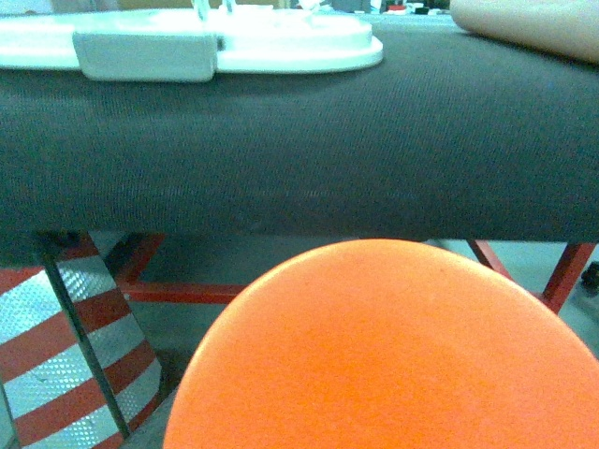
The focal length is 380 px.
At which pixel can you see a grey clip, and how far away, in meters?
(145, 56), 0.169 meters

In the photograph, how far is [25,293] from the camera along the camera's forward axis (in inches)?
20.35

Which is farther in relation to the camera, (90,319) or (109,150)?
(90,319)

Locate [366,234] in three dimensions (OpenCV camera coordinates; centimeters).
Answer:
(2.9, 0.1, 18.4)

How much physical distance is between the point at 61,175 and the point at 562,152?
0.756 feet

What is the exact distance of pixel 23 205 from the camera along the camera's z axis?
6.66 inches

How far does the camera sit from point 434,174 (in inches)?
6.81

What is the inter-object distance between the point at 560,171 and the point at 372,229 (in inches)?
3.62

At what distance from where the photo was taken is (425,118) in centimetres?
18.0

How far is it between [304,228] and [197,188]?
0.05 meters

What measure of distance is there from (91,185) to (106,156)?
1.5cm

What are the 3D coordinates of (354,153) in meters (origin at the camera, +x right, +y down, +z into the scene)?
(0.022, -0.036, 0.173)

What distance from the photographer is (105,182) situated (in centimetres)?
16.8

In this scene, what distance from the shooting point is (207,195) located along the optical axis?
0.17 meters

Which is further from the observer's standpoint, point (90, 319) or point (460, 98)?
point (90, 319)

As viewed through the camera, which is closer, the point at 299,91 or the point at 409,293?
the point at 409,293

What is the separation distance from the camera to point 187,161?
169 mm

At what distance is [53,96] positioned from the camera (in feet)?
0.59
